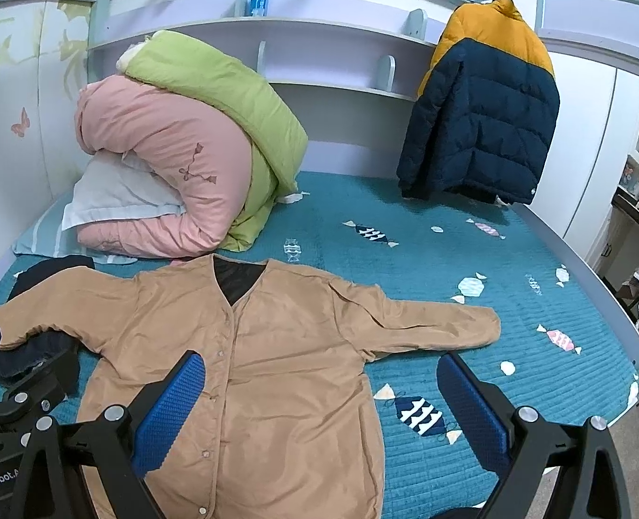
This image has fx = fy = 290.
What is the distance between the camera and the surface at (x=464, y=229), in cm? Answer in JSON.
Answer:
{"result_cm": 98.3}
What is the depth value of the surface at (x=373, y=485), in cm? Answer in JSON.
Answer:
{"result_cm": 28.6}
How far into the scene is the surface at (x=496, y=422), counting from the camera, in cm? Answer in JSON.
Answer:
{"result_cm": 6.4}
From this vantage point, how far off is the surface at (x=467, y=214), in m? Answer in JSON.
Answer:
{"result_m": 1.109}
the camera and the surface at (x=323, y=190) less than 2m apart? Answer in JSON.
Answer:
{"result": true}
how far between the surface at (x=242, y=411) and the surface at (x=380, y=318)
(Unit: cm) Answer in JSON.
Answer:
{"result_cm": 30.1}
